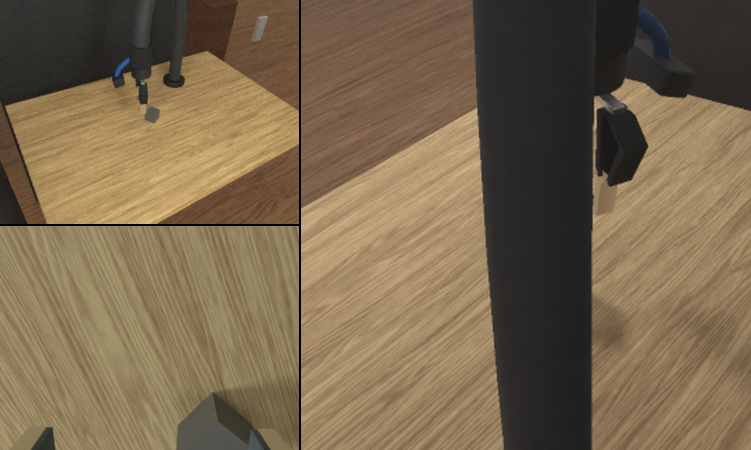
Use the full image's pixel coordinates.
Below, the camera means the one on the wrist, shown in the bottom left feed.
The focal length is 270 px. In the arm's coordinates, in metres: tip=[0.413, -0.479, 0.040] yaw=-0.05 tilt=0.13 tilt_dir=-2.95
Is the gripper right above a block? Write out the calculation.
Block: pixel (214, 442)
Going straight down, the gripper lands at: (168, 365)
Offset right in the image ~ 0.032 m
Offset up in the image ~ -0.032 m
Image right, in the arm's axes = (cos(yaw), sin(yaw)) = (cos(-0.05), sin(-0.05)) = (0.999, -0.050)
Image up, in the arm's axes = (-sin(yaw), cos(yaw)) = (0.050, 0.999)
Move = offset right * image right + offset up * image up = 0.032 * (0.999, -0.050) + (-0.032) * (0.050, 0.999) = (0.030, -0.034) m
Target = tip + move = (0.413, -0.479) + (0.030, -0.034) = (0.443, -0.513) m
Distance to move = sqrt(0.030**2 + (-0.034)**2) = 0.045 m
Lined up (within 0.02 m)? 0.045 >= 0.02, so no
